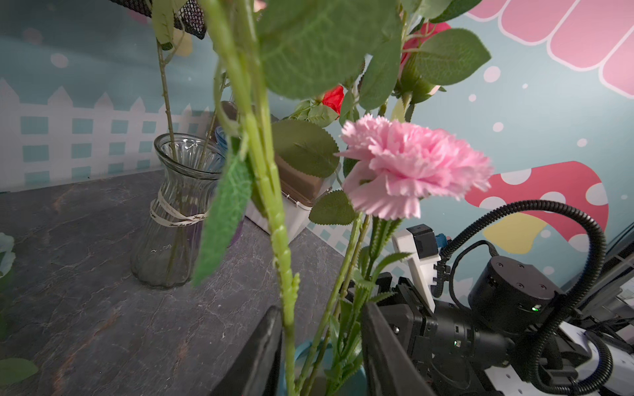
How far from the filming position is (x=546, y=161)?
0.489m

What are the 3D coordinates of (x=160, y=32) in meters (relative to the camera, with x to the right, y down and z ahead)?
(-0.157, -0.148, 0.218)

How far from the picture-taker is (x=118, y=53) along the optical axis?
0.416 metres

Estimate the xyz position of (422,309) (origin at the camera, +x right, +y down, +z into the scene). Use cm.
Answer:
(12.0, 12.8, 25.8)

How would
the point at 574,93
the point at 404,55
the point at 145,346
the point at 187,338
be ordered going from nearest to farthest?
the point at 404,55
the point at 145,346
the point at 187,338
the point at 574,93

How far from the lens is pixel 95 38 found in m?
0.380

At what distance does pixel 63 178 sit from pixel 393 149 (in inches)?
25.35

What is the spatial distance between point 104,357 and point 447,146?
0.407 m

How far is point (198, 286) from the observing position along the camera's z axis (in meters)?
0.385

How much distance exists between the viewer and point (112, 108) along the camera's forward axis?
450 mm

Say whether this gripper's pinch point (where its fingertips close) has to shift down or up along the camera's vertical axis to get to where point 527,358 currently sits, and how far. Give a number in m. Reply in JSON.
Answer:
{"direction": "down", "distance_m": 0.118}

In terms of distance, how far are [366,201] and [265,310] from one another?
1.276ft

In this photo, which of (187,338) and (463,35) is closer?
(463,35)

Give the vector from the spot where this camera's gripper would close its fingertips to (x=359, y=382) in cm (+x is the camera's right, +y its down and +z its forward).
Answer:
(3.1, 9.2, 8.1)

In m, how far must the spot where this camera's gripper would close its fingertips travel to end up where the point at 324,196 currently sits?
0.115

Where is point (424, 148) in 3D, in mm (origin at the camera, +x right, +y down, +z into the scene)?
(42, -17, 90)

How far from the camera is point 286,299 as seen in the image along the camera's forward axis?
0.275ft

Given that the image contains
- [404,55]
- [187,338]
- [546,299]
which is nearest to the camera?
[404,55]

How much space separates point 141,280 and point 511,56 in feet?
2.644

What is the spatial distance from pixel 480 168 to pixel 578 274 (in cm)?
71.5

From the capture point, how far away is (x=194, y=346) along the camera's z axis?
12.40 inches

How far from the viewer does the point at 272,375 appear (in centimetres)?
7.8

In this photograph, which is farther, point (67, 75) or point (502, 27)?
point (502, 27)

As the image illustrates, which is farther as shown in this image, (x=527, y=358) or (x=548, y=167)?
(x=548, y=167)

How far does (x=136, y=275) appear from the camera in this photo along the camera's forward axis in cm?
34.1

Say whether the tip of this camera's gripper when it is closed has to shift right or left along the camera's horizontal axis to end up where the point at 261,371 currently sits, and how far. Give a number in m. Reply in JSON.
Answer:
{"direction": "left", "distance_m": 0.017}

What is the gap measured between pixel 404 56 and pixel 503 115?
488mm
